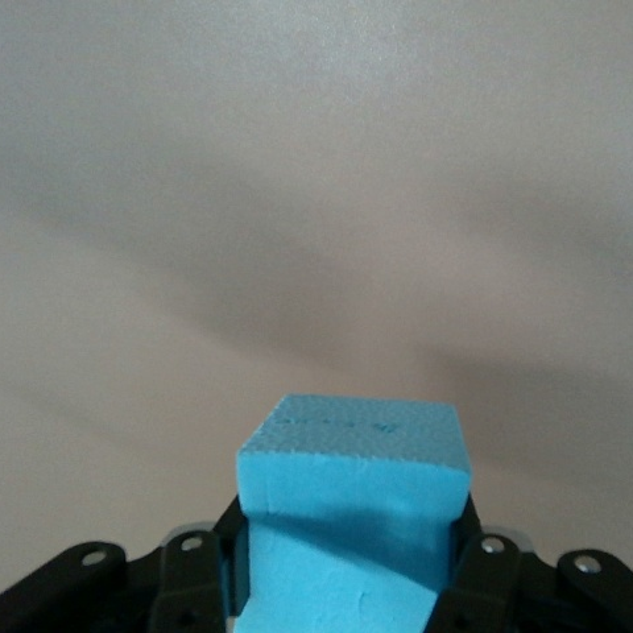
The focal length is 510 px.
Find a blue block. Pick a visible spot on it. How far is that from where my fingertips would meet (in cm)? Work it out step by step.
Where the fingertips would meet: pixel (357, 515), depth: about 16.4 cm
Blue block: pixel (354, 484), depth: about 12.1 cm
Forward = object depth - fingertip depth = 12.1 - 16.4 = -4.3 cm
Right of the fingertips: about 0.2 cm
Down from the fingertips: about -2.4 cm
Total distance = sqrt(forward^2 + right^2 + down^2) = sqrt((-4.3)^2 + 0.2^2 + (-2.4)^2) = 4.9 cm
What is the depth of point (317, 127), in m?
0.251
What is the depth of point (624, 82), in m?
0.224
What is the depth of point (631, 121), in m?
0.229
